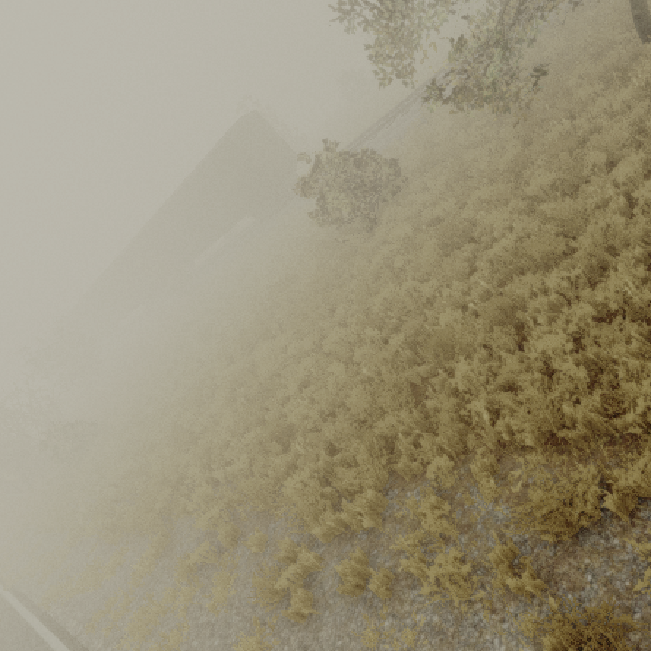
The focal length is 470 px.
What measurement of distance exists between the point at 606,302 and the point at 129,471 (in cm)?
1324

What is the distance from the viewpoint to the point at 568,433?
15.3 feet

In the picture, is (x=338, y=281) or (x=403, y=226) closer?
(x=403, y=226)

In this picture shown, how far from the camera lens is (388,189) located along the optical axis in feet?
45.7

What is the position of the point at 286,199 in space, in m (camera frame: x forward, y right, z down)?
(27.99, -2.24, -7.48)

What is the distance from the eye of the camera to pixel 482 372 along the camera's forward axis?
6343 millimetres

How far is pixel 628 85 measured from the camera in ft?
27.6

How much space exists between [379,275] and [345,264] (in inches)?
100

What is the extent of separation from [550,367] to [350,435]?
3380 mm

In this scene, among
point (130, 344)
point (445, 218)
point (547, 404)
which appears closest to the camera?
point (547, 404)

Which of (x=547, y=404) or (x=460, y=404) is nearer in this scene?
(x=547, y=404)

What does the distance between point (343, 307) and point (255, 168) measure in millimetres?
17358

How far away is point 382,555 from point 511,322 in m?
3.67

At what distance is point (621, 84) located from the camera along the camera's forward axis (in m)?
8.41

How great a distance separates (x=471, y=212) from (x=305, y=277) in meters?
7.51

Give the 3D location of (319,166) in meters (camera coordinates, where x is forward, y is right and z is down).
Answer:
(13.24, -0.12, -4.51)

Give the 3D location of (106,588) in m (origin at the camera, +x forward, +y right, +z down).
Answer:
(10.87, -4.81, 5.83)

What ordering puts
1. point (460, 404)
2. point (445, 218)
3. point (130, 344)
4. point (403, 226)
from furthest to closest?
point (130, 344), point (403, 226), point (445, 218), point (460, 404)

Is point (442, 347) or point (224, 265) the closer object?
point (442, 347)

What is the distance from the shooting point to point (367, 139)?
23019 millimetres

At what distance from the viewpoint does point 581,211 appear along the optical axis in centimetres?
675
